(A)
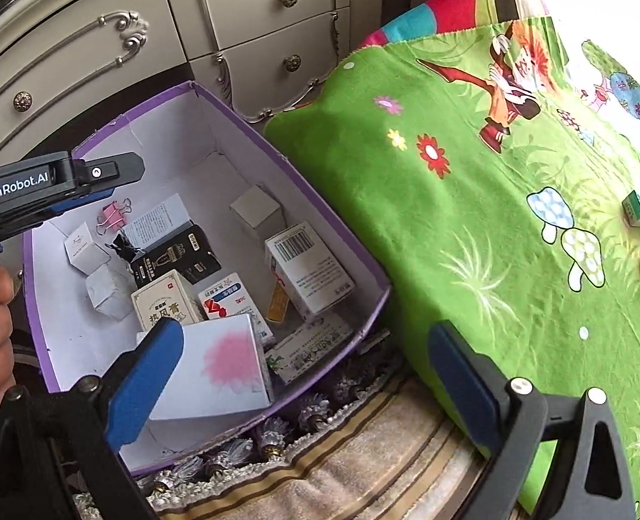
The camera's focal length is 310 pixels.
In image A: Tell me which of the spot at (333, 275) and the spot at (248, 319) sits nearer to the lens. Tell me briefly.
Looks like the spot at (248, 319).
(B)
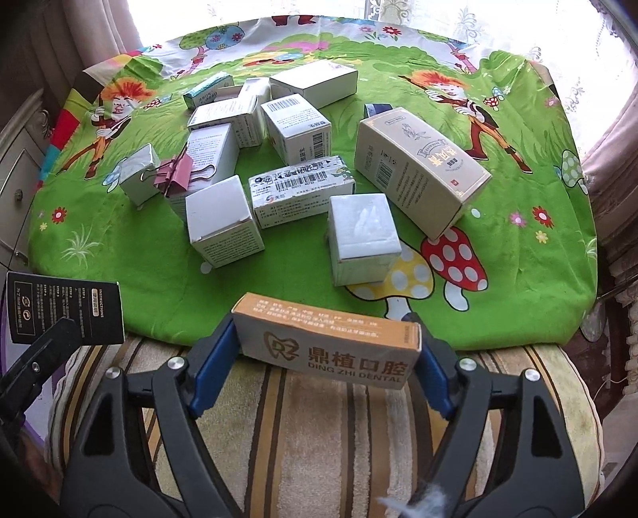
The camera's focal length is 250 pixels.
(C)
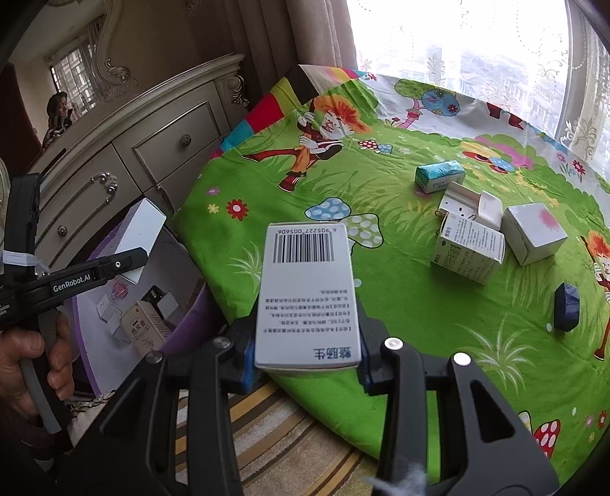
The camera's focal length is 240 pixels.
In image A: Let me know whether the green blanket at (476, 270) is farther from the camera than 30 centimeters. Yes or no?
No.
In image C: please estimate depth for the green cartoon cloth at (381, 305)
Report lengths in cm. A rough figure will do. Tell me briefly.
It's 20 centimeters away.
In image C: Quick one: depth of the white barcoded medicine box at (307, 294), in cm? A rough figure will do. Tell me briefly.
Close to 9 centimeters.
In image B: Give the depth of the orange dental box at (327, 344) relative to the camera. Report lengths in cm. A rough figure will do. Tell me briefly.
9 centimeters or so.
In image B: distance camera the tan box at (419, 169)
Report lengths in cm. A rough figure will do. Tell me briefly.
Estimated at 15 centimeters.
